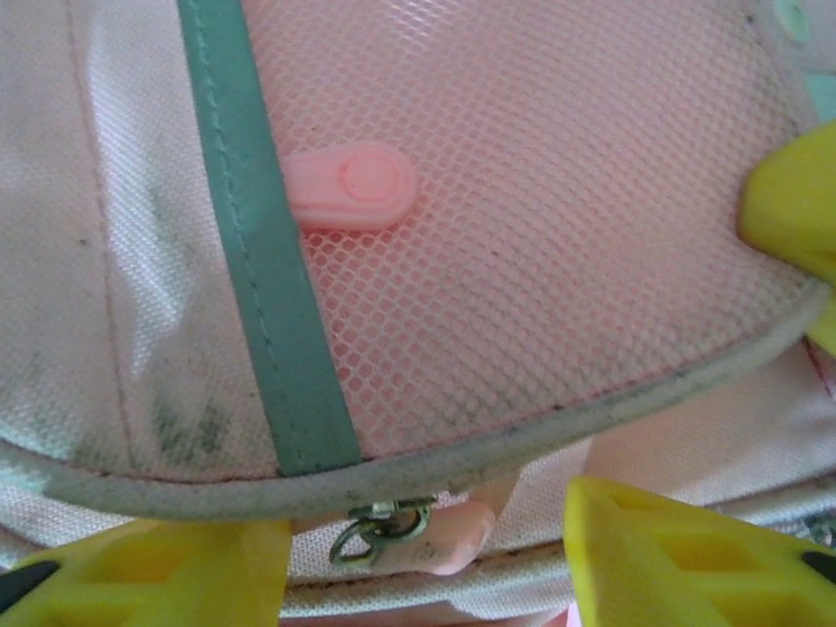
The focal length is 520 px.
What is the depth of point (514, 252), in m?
0.076
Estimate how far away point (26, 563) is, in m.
0.064
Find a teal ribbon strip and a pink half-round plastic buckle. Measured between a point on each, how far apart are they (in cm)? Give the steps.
Teal ribbon strip: pixel (303, 401), depth ≈ 6.8 cm
Pink half-round plastic buckle: pixel (358, 186), depth ≈ 7.5 cm
Offset across the image ≈ 3.1 cm
Depth offset = 7.5 − 6.8 = 0.7 cm
Straight-line distance = √(offset across the image² + depth offset²) = √(3.1² + 0.7²) = 3.2 cm
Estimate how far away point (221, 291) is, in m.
0.072
